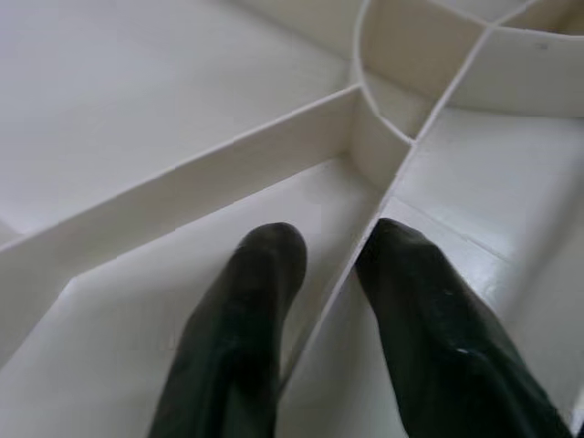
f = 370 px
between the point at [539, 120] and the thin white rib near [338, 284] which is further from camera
the point at [539, 120]

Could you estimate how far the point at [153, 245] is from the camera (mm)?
about 119 millimetres

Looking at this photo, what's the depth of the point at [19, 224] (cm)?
about 12 centimetres

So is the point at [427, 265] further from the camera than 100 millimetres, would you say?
no

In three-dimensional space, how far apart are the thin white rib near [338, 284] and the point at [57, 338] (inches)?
about 3 inches

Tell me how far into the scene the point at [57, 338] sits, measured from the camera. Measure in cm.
about 11 centimetres

